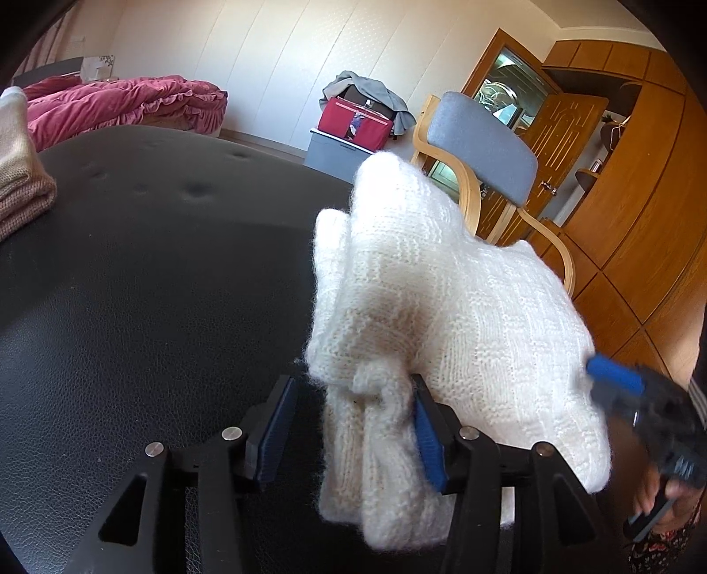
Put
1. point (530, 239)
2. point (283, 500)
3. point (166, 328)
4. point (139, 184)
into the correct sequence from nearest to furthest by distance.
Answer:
point (283, 500)
point (166, 328)
point (139, 184)
point (530, 239)

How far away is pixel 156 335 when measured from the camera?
0.114 meters

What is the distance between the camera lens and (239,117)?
185.8 cm

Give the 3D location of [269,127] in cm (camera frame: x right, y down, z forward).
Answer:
(-69.3, -162.3, 194.7)

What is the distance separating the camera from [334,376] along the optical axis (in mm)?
108

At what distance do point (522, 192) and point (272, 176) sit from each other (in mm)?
877

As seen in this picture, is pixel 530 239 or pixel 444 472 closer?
pixel 444 472

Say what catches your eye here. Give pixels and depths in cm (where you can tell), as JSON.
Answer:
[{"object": "folded beige knit", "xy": [22, 186]}, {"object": "white knit sweater", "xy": [442, 309]}, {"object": "red-covered bed", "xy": [124, 102]}, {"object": "grey box", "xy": [335, 156], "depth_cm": 179.6}]

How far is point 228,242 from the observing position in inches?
7.19

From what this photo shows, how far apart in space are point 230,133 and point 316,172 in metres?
2.348

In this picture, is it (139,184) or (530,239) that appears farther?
(530,239)

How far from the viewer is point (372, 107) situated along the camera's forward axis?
1.518 meters

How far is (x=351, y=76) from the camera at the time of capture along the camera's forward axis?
4.637 feet

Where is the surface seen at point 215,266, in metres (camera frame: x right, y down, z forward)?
(-0.087, -0.029, 0.162)

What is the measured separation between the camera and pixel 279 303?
0.164 meters

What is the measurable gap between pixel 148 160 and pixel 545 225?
6.148ft

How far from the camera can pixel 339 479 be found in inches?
3.85

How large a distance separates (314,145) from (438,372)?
6.752 feet
